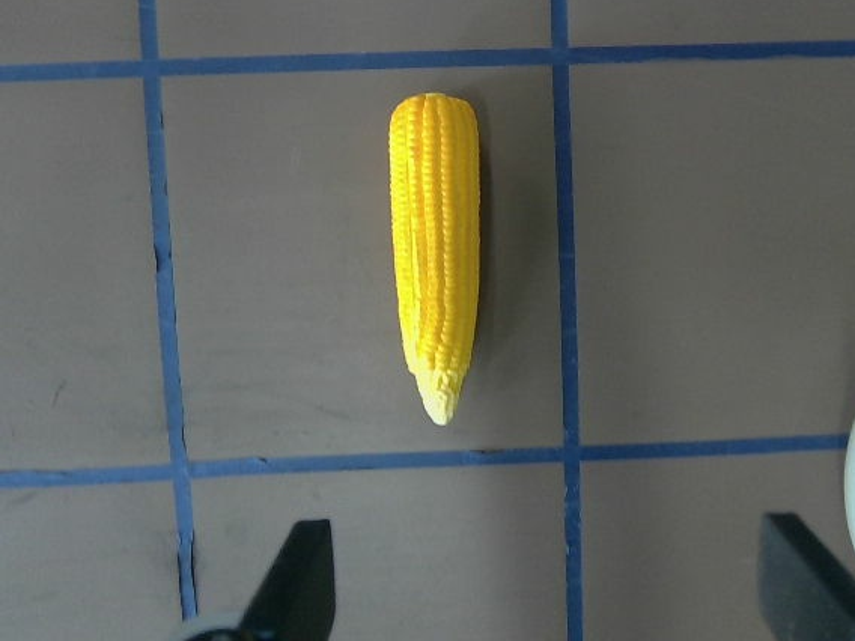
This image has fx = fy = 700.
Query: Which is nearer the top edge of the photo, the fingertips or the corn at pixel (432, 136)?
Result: the corn at pixel (432, 136)
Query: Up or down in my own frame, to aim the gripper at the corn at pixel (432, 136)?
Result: up
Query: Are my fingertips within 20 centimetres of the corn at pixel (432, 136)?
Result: nope
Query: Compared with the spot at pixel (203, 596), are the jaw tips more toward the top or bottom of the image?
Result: top
